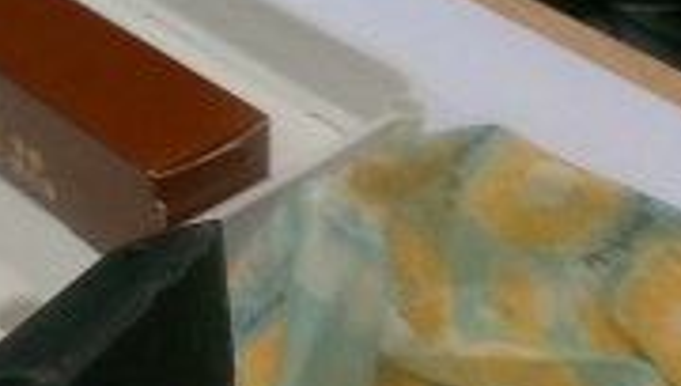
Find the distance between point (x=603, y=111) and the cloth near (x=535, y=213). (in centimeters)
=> 18.7
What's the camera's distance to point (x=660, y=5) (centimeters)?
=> 206.4
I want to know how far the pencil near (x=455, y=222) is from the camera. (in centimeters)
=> not in this picture
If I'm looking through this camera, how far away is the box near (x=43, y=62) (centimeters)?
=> 29.6
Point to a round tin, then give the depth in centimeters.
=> round tin not found
